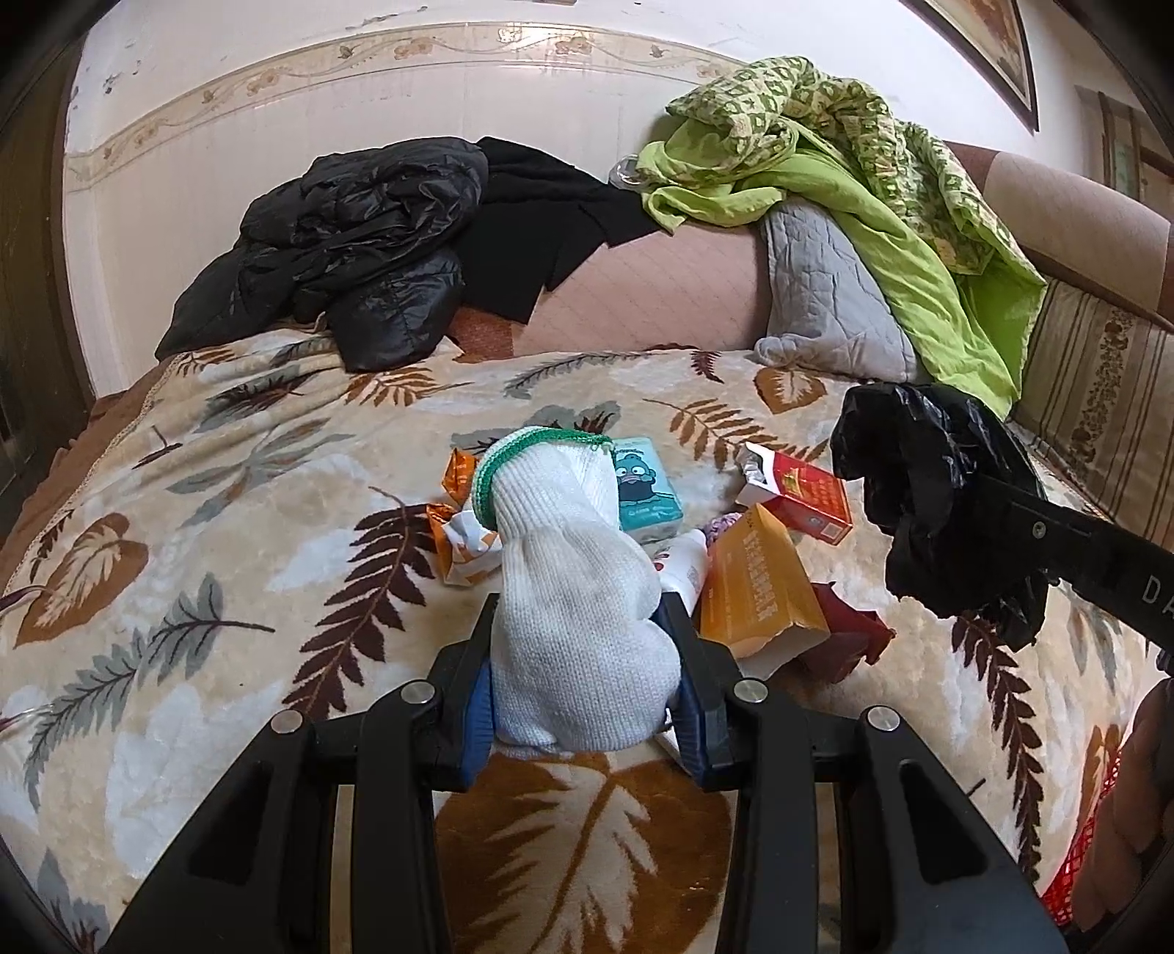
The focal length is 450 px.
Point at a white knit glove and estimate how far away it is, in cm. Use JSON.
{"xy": [573, 587], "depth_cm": 8.9}
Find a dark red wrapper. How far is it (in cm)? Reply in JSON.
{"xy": [843, 630], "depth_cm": 17.4}
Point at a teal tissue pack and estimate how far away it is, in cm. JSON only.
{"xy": [646, 500], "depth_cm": 26.8}
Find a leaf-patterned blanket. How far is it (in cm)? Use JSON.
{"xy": [219, 551], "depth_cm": 20.0}
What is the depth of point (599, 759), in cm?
16.3
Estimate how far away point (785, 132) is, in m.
0.514
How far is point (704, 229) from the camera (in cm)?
60.6
